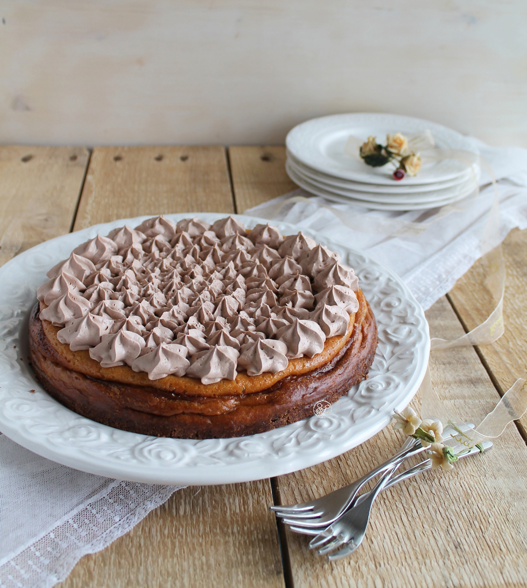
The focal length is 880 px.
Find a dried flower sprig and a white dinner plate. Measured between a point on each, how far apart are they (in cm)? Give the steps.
Dried flower sprig: pixel (427, 436), depth ≈ 52.9 cm
White dinner plate: pixel (363, 125), depth ≈ 97.1 cm
Gap across the image ≈ 27.3 cm
Depth gap = 97.1 − 52.9 = 44.2 cm
Distance = √(gap across the image² + depth gap²) = √(27.3² + 44.2²) = 52.0 cm
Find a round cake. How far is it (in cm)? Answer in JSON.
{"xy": [201, 329], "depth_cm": 56.1}
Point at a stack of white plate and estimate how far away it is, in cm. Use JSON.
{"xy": [368, 181], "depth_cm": 83.1}
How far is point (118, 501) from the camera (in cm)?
50.8
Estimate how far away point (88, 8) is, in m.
0.90
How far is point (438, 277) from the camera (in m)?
0.76
